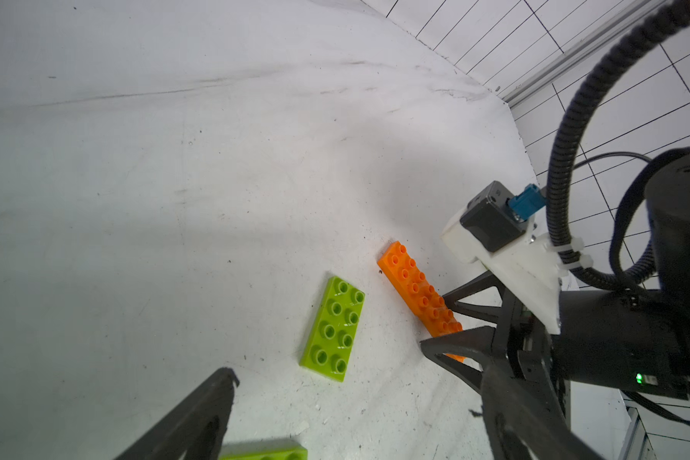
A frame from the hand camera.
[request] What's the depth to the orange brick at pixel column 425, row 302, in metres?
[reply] 0.248m.
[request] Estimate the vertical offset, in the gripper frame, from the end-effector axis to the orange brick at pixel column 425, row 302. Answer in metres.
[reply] Down 0.082m.
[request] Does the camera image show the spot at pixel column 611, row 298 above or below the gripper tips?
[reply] Above.
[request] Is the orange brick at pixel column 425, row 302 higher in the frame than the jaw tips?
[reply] Yes.
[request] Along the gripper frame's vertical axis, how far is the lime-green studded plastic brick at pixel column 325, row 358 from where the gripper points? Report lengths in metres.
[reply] Down 0.060m.
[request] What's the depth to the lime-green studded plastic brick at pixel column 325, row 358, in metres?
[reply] 0.171m.
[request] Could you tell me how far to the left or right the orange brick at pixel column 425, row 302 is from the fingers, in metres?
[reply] Right 0.076m.
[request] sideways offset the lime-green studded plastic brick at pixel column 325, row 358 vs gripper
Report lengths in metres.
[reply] Left 0.014m.
